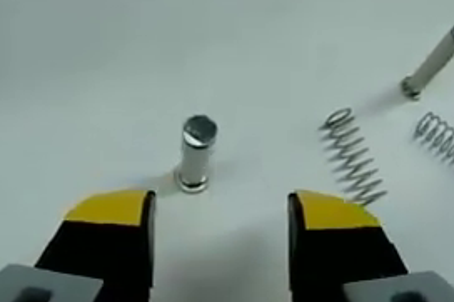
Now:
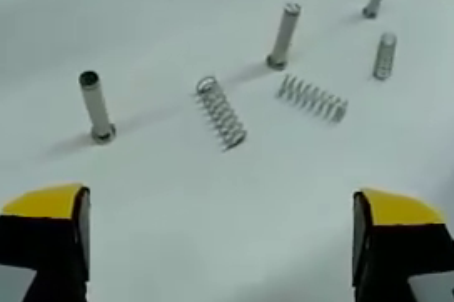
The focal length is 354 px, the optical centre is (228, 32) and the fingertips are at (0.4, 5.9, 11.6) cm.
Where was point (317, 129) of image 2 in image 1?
out of view
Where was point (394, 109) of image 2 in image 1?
out of view
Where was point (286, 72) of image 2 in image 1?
[421, 105]
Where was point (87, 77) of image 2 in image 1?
[199, 122]
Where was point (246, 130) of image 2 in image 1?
[380, 183]
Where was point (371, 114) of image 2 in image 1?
out of view
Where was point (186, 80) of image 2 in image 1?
[306, 108]
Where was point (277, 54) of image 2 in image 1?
[417, 82]
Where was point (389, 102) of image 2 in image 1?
out of view
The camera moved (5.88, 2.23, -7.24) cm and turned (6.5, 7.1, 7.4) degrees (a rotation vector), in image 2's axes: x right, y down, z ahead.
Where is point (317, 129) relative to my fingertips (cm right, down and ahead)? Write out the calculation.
Same point in image 1: out of view, so can't triangulate
Depth by eye ≈ 24.3 cm
Right of the camera ≈ 6.4 cm
Down from the camera ≈ 7.0 cm
From the fingertips = (right, down, depth) - fingertips = (6.4, 7.0, 24.3) - (0.4, 5.9, 11.6) = (6.0, 1.1, 12.7) cm
Between the fingers? no
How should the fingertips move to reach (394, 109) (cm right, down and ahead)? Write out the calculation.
Same point in image 1: out of view, so can't triangulate
Depth by eye ≈ 26.3 cm
Right of the camera ≈ 13.6 cm
Down from the camera ≈ 6.3 cm
From the fingertips = (right, down, depth) - fingertips = (13.6, 6.3, 26.3) - (0.4, 5.9, 11.6) = (13.2, 0.4, 14.7) cm
Between the fingers? no
